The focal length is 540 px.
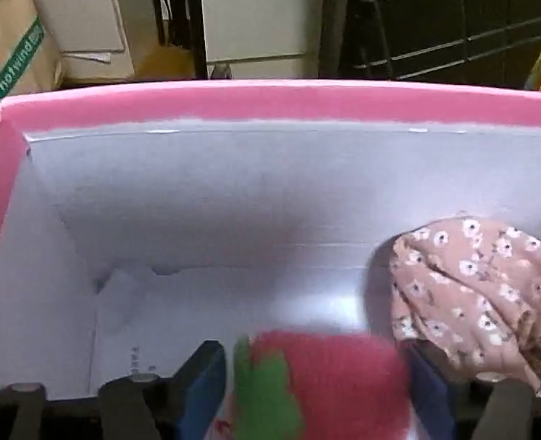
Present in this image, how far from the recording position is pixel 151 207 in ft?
0.47

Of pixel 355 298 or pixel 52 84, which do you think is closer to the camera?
pixel 355 298

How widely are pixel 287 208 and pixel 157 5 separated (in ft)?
3.68

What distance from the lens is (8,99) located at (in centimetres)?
10.8

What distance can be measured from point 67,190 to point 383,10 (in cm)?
61.0

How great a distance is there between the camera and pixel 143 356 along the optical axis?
0.572ft

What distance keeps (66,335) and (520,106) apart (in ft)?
0.45

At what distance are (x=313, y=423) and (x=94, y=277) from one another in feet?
0.30

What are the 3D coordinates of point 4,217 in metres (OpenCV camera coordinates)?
(-0.060, -0.001, 0.110)

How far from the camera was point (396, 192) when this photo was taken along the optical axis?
0.462 ft

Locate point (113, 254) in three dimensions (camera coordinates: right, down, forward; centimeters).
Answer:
(-5.0, 1.1, 16.5)

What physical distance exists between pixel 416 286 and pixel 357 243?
0.076 ft

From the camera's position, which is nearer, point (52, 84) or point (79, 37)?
point (52, 84)

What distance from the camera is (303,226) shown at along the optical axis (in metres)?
0.15

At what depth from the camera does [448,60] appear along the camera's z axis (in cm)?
72.8

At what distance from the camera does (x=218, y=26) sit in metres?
0.91

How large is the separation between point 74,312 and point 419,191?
0.11 m

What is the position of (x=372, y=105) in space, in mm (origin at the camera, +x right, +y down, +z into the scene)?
(22, -25, 114)

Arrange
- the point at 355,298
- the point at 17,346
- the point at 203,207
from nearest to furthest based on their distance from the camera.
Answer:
the point at 17,346 → the point at 203,207 → the point at 355,298

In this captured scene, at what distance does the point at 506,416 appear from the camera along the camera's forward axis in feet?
0.25

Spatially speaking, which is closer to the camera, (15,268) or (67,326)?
(15,268)

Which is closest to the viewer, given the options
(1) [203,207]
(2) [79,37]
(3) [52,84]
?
(1) [203,207]

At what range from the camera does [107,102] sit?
0.363ft
